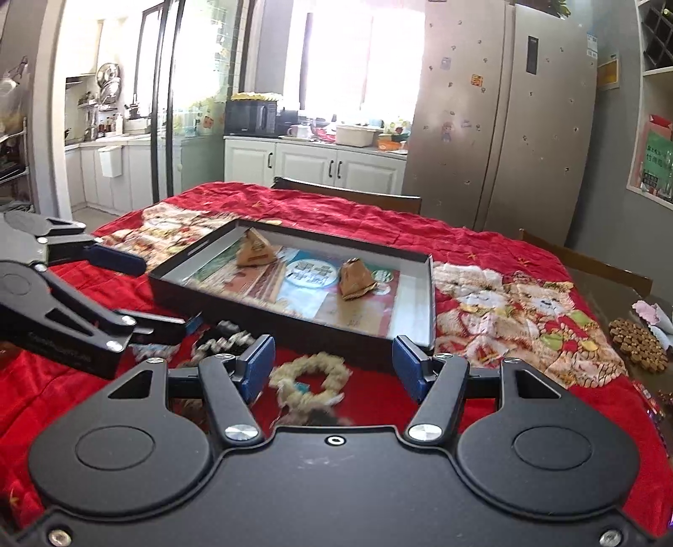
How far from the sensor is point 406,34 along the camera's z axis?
5.951ft

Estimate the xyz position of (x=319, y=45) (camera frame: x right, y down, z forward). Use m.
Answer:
(-0.119, -1.769, 2.081)

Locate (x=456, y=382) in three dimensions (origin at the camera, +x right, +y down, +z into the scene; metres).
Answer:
(0.033, 0.032, 0.076)

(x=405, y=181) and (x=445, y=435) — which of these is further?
(x=405, y=181)

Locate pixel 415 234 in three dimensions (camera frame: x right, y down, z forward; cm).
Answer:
(17.3, -6.4, 64.9)

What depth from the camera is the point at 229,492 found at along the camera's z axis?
0.129 feet

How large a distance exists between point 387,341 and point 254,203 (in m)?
0.530

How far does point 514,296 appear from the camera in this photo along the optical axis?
0.440 meters

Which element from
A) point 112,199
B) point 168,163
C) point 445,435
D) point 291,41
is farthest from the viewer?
point 112,199

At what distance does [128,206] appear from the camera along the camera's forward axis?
2543mm

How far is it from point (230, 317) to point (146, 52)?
4.020 m

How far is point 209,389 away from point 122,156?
3.200 meters

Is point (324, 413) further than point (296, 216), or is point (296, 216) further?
point (296, 216)

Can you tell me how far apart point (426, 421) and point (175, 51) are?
2.212 meters

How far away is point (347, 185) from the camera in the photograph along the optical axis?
6.464 feet

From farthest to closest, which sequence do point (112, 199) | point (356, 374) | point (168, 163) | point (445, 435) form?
point (112, 199)
point (168, 163)
point (356, 374)
point (445, 435)

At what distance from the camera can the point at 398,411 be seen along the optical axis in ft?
0.799

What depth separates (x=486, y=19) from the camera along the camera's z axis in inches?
39.94

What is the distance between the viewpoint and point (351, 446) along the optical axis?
0.175ft

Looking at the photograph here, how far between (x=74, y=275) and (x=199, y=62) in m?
2.164

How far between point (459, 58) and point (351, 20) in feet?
4.218

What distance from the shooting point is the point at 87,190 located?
2752 mm

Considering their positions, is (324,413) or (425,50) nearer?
(324,413)
